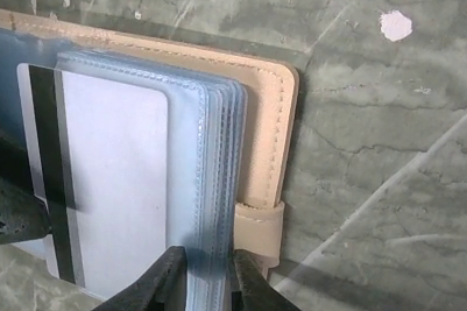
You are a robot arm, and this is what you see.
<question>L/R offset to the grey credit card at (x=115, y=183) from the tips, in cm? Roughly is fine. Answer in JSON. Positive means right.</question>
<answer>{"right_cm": -3}</answer>
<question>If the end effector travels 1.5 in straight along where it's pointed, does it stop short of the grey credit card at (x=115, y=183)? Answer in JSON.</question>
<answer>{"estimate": false}</answer>
